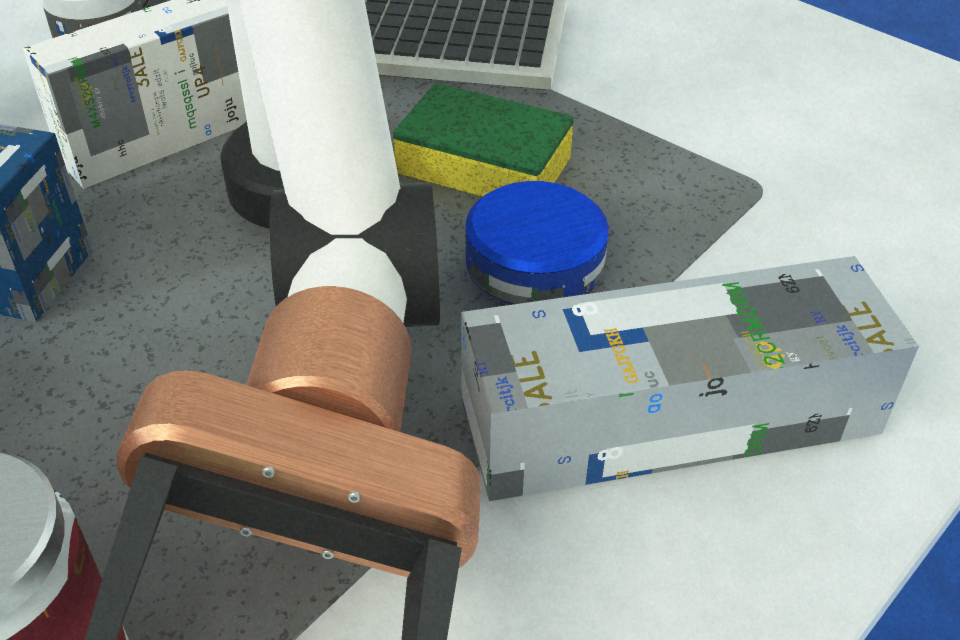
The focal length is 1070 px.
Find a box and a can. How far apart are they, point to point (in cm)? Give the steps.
Box: pixel (679, 374), depth ≈ 50.0 cm
Can: pixel (535, 242), depth ≈ 61.8 cm
Gap across the image ≈ 9.3 cm
Depth gap = 61.8 − 50.0 = 11.8 cm
Distance = √(gap across the image² + depth gap²) = √(9.3² + 11.8²) = 15.0 cm
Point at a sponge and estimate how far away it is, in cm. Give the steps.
Pixel: (480, 141)
Edge pixels: (399, 125), (564, 164)
Size in the image = √((564 − 399)² + (164 − 125)²) = 170 px
Physical size ≈ 11.2 cm
Depth = focal length × physical size ÷ size in the image = 1070 × 11.2 ÷ 170 = 70.5 cm
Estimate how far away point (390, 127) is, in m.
0.762
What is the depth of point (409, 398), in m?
0.578
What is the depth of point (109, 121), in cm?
69.1
